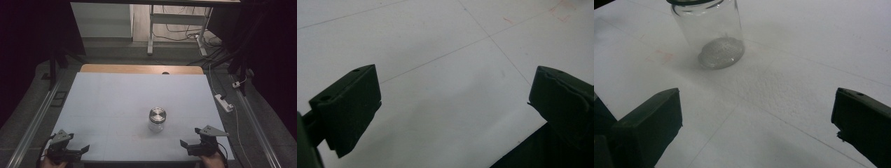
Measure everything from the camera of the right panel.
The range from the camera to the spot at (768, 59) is 0.210 m.
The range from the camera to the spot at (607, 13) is 0.405 m.
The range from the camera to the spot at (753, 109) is 0.169 m.
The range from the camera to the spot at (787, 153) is 0.137 m.
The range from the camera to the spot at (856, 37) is 0.209 m.
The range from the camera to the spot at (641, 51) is 0.275 m.
